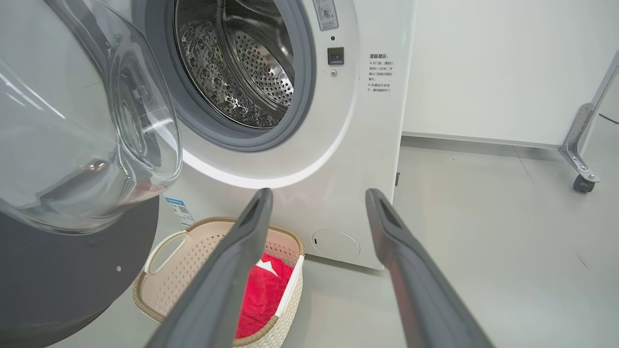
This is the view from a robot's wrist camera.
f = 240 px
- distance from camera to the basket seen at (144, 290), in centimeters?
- 40.6 cm
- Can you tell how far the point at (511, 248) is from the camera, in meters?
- 0.562 m
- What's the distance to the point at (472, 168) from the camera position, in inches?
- 32.5 in
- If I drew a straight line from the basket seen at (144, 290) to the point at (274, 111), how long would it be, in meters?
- 0.582 m
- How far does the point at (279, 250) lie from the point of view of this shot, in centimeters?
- 51.7 cm
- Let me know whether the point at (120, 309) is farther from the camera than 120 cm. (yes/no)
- no
